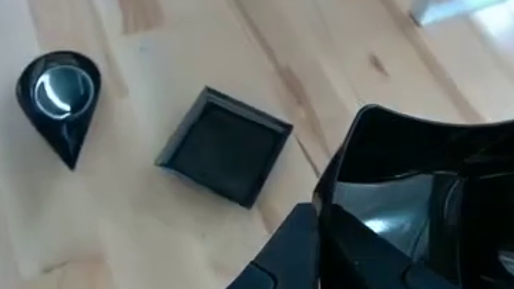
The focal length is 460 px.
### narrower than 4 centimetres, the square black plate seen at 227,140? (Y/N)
N

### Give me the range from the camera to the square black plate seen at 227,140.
0.285 metres

